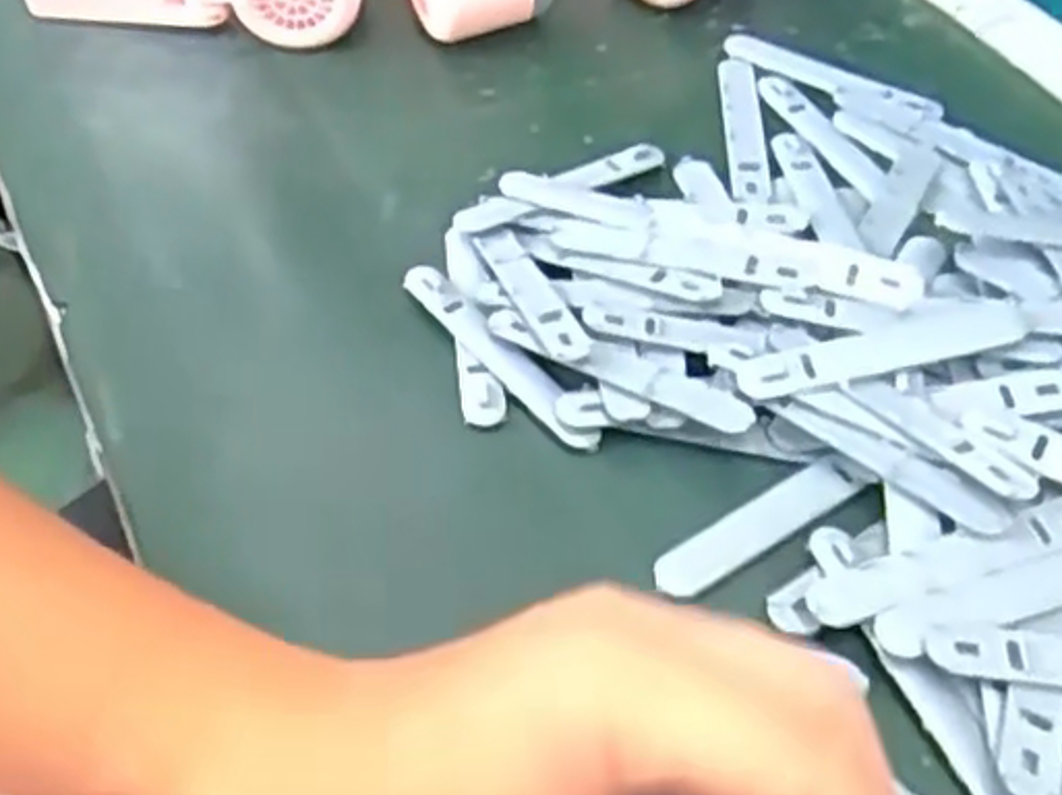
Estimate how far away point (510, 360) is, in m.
0.45
